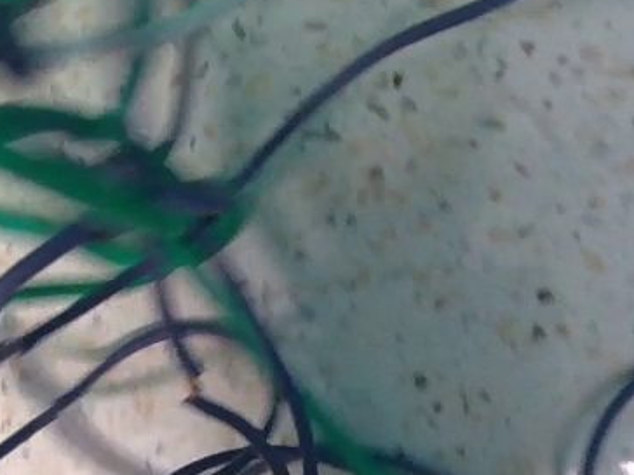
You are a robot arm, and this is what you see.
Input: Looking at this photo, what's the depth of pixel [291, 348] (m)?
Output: ~0.099 metres
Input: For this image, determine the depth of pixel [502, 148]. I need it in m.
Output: ~0.093 metres
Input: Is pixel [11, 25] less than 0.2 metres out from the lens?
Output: Yes
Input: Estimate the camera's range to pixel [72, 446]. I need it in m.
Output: ~0.104 metres
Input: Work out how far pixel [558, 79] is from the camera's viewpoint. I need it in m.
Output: ~0.091 metres
